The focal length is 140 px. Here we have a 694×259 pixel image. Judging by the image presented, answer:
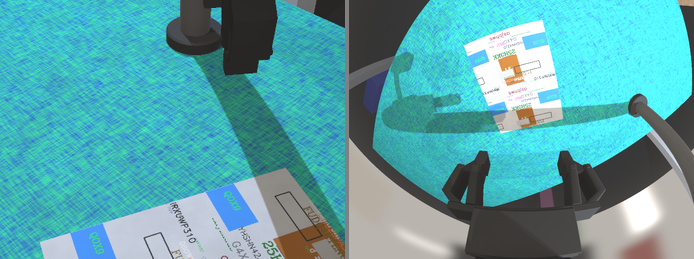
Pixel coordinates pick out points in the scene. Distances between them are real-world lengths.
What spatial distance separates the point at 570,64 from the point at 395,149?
890 mm

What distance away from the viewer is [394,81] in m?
0.337

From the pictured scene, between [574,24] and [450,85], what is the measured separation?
0.384 metres

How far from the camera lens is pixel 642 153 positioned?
5.913 feet

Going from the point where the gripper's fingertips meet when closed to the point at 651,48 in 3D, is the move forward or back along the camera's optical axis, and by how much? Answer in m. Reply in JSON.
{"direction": "forward", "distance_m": 0.119}

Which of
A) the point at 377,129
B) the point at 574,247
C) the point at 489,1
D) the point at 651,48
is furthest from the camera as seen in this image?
the point at 377,129

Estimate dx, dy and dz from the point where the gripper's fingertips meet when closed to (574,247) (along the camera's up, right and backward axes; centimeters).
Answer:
(-3.3, 2.6, 9.1)

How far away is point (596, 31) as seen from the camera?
0.890ft

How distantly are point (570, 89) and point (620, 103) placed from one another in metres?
0.199

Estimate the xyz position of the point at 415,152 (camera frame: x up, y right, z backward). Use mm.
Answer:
(-113, -514, -540)

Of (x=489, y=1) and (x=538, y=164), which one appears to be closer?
(x=489, y=1)

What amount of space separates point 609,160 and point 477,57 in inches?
87.92

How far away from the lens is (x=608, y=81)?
351 millimetres

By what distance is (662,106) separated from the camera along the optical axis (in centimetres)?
38.1

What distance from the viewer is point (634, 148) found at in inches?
67.85

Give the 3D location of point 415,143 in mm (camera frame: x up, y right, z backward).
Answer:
(-62, -478, -504)

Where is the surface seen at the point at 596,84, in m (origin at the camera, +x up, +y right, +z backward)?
(0.132, 0.222, -0.361)

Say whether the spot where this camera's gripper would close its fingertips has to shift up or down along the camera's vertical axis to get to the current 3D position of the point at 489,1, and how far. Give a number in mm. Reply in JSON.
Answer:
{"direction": "up", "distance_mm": 343}

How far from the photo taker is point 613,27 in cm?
25.5

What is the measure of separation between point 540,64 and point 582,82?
13.3 cm

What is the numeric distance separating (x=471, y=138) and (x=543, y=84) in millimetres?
309

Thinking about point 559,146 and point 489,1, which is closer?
point 489,1

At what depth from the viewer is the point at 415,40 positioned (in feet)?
0.891

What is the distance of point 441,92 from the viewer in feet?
1.238

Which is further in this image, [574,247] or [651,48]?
[651,48]

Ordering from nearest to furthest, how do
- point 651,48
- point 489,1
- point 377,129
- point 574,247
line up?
point 574,247 < point 489,1 < point 651,48 < point 377,129

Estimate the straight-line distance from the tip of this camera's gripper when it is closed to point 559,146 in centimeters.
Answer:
38.3
